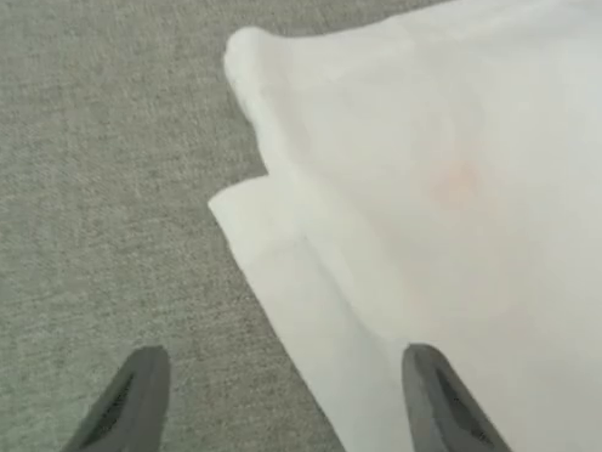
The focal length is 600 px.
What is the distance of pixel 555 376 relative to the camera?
0.121m

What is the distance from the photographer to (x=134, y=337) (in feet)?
0.417

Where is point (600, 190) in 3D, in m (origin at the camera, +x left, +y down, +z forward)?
(-0.070, -0.008, 0.139)

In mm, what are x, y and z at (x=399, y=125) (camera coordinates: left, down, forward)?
(-24, -24, 148)

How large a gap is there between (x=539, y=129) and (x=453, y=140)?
0.071 ft

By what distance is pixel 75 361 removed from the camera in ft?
0.410

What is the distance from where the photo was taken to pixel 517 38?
0.162 meters

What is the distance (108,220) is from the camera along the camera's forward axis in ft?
0.458

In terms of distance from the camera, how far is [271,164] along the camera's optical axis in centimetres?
14.4

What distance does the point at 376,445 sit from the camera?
117 mm

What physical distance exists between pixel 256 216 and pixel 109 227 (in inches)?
1.34

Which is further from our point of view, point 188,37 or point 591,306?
point 188,37

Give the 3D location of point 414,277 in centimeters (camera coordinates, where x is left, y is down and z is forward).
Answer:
(-2.5, 1.1, 13.0)

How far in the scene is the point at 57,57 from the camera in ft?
0.530

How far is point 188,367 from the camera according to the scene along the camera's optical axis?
0.408 ft

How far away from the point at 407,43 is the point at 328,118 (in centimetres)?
3.3

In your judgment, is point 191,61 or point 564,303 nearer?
point 564,303

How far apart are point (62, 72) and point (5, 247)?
0.166 ft

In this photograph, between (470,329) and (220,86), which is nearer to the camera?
(470,329)

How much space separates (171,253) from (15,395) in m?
0.044

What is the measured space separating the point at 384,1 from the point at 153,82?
0.225 ft
